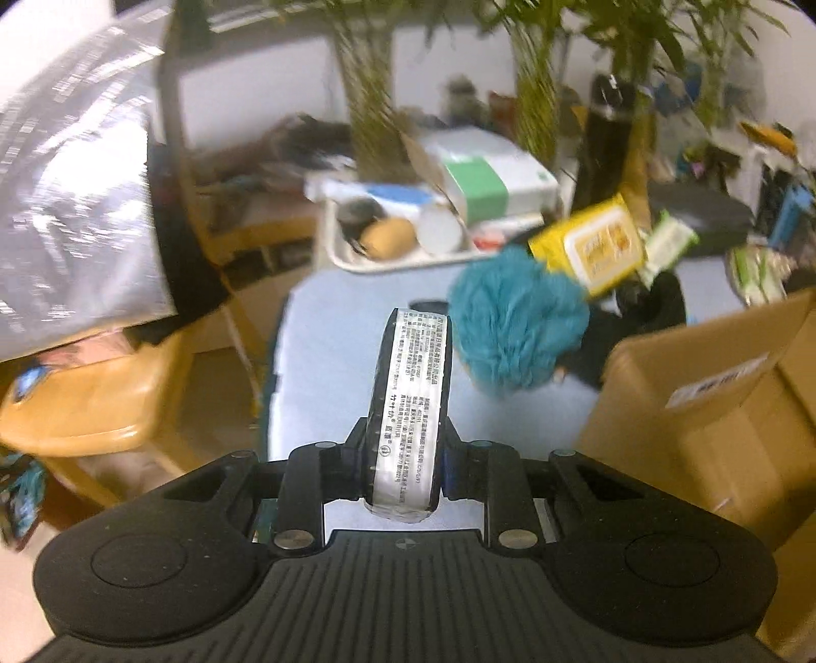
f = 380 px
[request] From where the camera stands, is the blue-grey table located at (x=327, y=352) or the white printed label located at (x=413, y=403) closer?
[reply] white printed label
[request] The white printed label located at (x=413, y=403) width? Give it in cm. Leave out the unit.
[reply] 1.8
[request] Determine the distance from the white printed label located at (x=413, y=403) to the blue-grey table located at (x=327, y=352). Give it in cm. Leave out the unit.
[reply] 27.3
